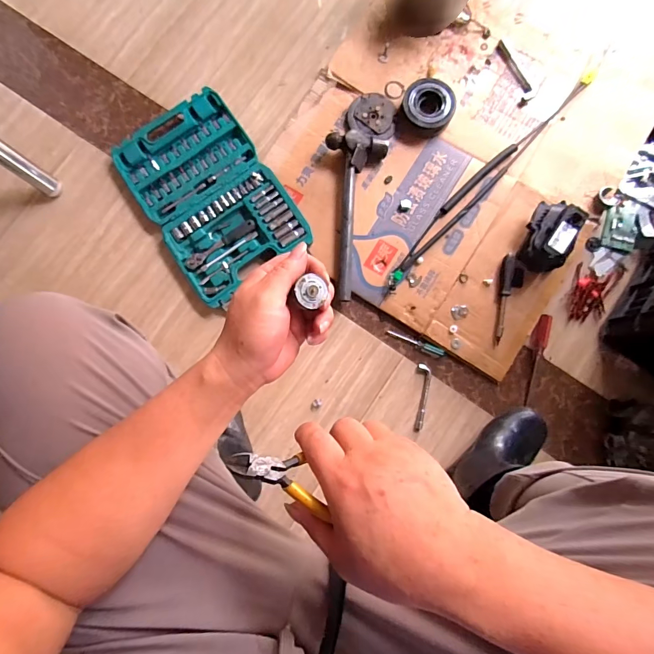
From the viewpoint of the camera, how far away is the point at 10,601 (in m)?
0.235

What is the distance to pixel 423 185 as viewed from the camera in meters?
0.762

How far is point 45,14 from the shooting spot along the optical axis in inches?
33.25

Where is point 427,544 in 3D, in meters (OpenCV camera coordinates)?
(0.058, 0.124, 0.217)

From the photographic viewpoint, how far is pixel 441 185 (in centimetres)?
75.7

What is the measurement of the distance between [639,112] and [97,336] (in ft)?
3.402

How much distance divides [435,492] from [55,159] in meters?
0.970

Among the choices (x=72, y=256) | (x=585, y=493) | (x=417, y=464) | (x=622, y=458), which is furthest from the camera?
(x=72, y=256)

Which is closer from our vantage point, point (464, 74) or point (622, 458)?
point (622, 458)

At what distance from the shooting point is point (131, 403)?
13.72 inches

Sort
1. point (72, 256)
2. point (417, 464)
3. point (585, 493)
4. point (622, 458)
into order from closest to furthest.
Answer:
point (417, 464), point (585, 493), point (622, 458), point (72, 256)

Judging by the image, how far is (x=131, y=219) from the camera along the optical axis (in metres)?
0.772

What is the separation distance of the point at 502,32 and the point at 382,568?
101.0 cm

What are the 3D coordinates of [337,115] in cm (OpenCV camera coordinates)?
(2.1, -43.4, 77.8)

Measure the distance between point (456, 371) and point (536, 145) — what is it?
0.486 m

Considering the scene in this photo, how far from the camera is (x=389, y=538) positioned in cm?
21.9

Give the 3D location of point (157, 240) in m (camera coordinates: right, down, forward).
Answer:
(-0.340, -0.173, 0.764)

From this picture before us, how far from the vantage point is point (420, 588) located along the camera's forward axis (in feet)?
0.697

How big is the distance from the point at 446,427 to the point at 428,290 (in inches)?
10.36

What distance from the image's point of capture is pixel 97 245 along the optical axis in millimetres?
772

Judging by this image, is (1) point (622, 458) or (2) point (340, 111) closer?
(1) point (622, 458)

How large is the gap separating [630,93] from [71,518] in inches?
44.35
